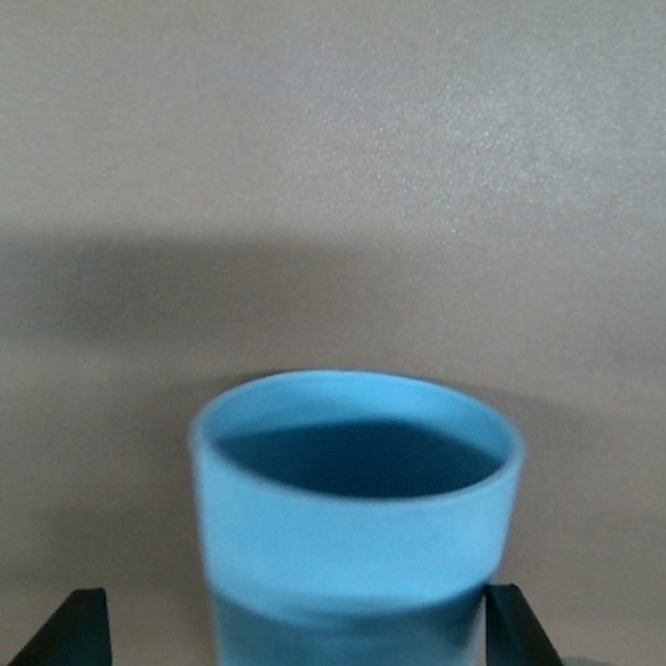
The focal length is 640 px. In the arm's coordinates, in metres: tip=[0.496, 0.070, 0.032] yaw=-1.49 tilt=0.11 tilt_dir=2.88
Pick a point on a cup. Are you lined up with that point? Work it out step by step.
Cup: pixel (355, 549)
Spot straight below the gripper: (298, 600)
Error right in the image: about 0.015 m
Error up in the image: about 0.028 m
Image right, in the arm's axes = (cos(yaw), sin(yaw)) = (cos(-1.49), sin(-1.49)) = (0.081, -0.997)
Image up, in the arm's axes = (-sin(yaw), cos(yaw)) = (0.997, 0.081)
Move = error right * image right + error up * image up = 0.015 * (0.081, -0.997) + 0.028 * (0.997, 0.081) = (0.029, -0.013) m
New position = tip + move = (0.496, 0.070) + (0.029, -0.013) = (0.525, 0.057) m
Length of the move = sqrt(0.029^2 + (-0.013)^2) = 0.032 m
Lined up (within 0.02 m)? 0.032 >= 0.02, so no
